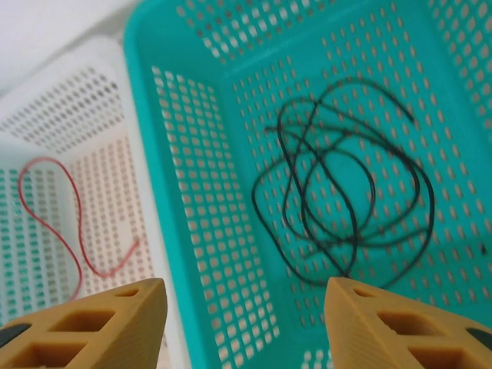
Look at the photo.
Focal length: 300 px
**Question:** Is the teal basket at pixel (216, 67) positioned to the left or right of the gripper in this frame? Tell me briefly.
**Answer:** Left, I think.

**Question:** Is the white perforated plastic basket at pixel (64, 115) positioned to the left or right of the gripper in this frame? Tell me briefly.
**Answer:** Left, I think.

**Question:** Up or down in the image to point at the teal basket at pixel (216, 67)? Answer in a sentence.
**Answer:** Go up.

